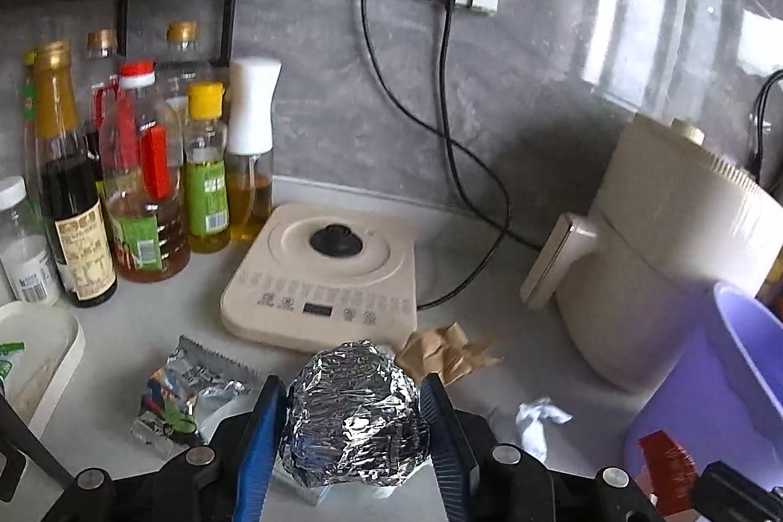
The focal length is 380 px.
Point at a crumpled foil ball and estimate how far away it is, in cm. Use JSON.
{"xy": [351, 425], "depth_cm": 9.8}
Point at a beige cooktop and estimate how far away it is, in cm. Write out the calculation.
Position in the image: (322, 289)
Opposite edges: (236, 269), (416, 291)
Size in the image = √((416 - 236)² + (291 - 269)²) = 181 px
Physical size ≈ 17.3 cm
Distance from the camera = focal length · physical size / size in the image = 380 · 17.3 / 181 = 36.3 cm
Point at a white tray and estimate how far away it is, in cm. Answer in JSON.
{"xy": [26, 363], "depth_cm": 22.8}
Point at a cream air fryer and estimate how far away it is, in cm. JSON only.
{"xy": [673, 251], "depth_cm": 23.7}
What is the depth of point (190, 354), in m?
0.267
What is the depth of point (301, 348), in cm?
30.2
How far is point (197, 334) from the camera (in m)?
0.316
